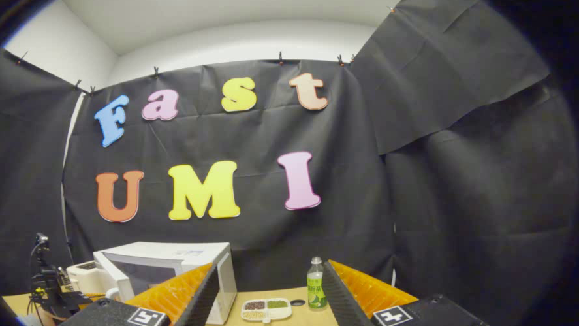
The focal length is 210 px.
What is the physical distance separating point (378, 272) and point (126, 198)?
1.381 m

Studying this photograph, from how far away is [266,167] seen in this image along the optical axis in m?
1.003

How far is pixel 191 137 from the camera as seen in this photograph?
39.56 inches

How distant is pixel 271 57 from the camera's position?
4.061 ft

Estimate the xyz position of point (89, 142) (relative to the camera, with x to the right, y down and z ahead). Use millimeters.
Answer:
(-1250, -198, 861)

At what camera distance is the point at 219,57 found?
1343 mm

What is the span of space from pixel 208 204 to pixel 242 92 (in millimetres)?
718

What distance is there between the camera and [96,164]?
2.746 feet

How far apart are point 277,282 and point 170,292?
0.918 m

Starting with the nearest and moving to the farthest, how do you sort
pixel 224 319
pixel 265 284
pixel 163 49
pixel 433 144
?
pixel 224 319 < pixel 433 144 < pixel 265 284 < pixel 163 49

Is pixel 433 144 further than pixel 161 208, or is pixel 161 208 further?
pixel 161 208

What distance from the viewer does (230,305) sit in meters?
0.546

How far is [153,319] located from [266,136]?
1.027 m

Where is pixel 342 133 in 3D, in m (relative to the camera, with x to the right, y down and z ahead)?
(0.280, -0.177, 1.066)

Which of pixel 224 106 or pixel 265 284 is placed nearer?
pixel 265 284

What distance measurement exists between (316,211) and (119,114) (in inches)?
52.23

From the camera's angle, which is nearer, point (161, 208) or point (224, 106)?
point (161, 208)

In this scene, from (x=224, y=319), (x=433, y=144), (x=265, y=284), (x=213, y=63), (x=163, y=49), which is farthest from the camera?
(x=163, y=49)

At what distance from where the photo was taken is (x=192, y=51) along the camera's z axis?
4.971 ft

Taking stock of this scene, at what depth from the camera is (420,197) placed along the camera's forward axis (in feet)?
2.414

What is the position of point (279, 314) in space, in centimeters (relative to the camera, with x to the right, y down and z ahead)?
(-1.2, 54.0, 49.6)

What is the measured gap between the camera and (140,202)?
857 mm

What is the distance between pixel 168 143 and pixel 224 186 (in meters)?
0.422
